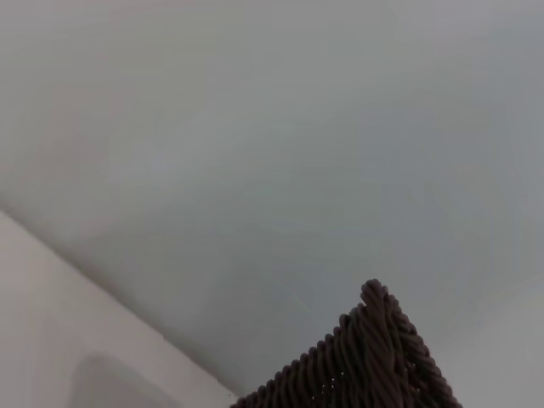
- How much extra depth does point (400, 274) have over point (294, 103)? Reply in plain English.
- It's 0.070 m farther away.
